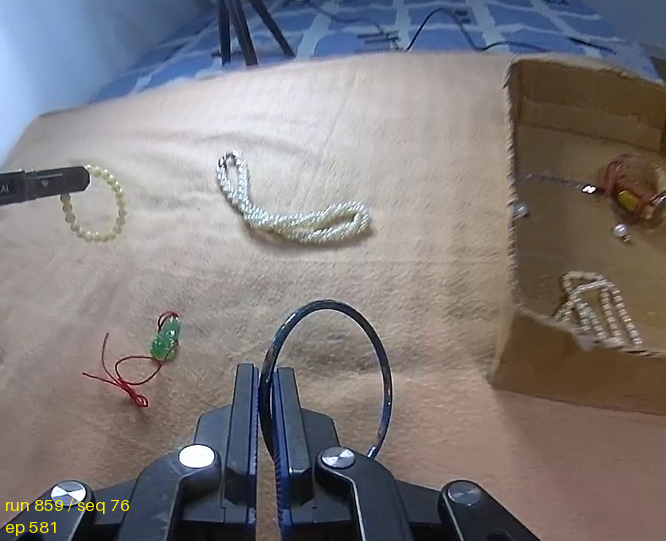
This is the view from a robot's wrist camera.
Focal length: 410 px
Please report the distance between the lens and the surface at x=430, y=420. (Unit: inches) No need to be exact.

7 inches

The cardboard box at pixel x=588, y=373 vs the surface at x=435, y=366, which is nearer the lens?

the cardboard box at pixel x=588, y=373

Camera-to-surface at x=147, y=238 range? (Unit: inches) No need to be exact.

12 inches

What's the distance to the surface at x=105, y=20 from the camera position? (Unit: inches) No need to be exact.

26 inches

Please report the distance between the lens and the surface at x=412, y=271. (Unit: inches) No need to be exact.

10 inches

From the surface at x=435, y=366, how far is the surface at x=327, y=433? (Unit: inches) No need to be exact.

5 inches

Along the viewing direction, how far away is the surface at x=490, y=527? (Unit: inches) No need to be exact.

2 inches

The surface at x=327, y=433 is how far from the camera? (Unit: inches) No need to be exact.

4 inches

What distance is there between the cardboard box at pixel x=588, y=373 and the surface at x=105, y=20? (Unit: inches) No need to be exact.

38 inches

